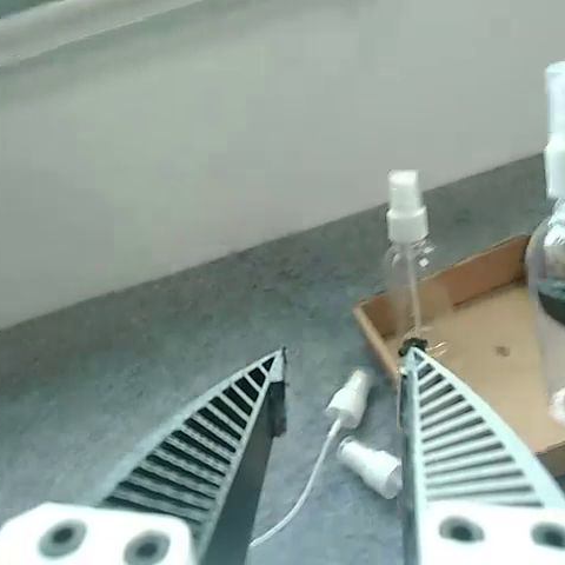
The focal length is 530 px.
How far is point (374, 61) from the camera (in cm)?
47.7
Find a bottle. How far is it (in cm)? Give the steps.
Location: (421, 305)
Opposite edges: (385, 269), (431, 260)
Apparent span = √((431 − 385)² + (269 − 260)²) = 47 px
True span ≈ 3.0 cm
Distance from the camera = focal length × true span ÷ apparent span = 530 × 3.0 ÷ 47 = 33.8 cm
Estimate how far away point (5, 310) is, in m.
0.547
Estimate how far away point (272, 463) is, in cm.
35.3
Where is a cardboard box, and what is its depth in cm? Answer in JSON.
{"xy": [494, 353], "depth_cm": 37.1}
